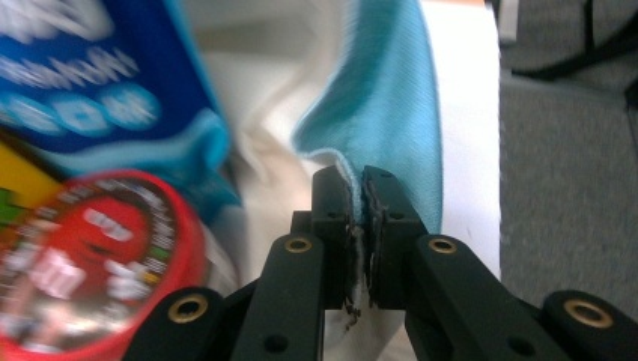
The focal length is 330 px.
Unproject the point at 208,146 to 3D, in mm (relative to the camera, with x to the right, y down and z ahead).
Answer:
(-47, -14, 139)

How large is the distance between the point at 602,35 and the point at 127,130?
1.652 m

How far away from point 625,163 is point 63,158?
1.301 metres

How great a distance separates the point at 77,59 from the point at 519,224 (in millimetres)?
999

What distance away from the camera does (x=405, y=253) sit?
7.6 centimetres

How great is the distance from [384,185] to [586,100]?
52.88 inches

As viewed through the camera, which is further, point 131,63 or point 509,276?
point 509,276

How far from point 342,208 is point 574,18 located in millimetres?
1680

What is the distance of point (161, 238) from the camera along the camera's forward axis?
0.107 metres

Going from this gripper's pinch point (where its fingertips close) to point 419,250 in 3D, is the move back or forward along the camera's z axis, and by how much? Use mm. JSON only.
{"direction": "back", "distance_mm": 43}

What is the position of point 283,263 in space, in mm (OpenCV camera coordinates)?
(-7, 17, 66)

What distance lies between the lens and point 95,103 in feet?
0.339

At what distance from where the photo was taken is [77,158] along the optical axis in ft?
0.399

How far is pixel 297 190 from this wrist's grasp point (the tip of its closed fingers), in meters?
0.076

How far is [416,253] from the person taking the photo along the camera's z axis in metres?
0.070

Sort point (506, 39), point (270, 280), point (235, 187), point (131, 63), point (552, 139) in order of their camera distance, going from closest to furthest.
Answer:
point (270, 280), point (131, 63), point (235, 187), point (552, 139), point (506, 39)

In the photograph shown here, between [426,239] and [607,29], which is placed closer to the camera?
[426,239]

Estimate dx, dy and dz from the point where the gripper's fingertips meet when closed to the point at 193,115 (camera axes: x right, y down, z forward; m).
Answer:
(-0.056, -0.031, 0.011)

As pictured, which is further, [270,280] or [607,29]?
[607,29]

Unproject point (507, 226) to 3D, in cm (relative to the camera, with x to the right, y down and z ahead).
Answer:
(50.6, 12.4, 86.9)

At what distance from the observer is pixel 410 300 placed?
0.075 meters

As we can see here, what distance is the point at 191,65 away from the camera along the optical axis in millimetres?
108

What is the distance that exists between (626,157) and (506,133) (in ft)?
1.116

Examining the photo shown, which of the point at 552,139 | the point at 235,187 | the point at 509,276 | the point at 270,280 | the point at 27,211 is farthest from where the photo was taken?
the point at 552,139

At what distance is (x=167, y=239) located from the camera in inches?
4.22

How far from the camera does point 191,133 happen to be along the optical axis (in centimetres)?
12.9

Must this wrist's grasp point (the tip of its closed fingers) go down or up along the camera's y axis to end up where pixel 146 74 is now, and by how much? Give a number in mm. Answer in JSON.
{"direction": "up", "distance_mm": 40}
